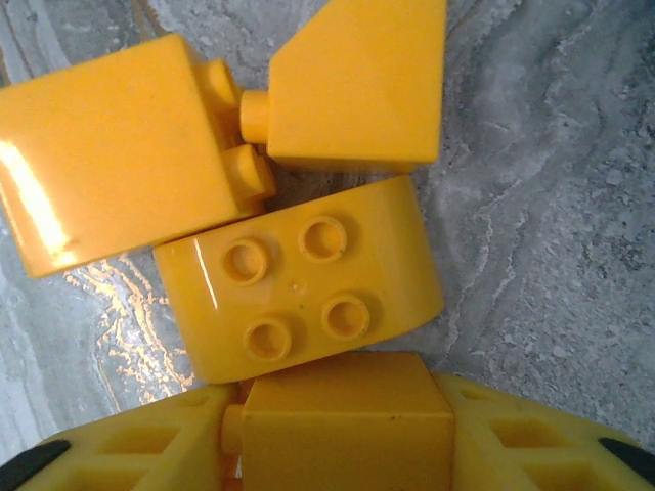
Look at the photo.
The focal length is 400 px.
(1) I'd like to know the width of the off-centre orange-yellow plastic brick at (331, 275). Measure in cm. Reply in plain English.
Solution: From the image, the width of the off-centre orange-yellow plastic brick at (331, 275) is estimated at 3.0 centimetres.
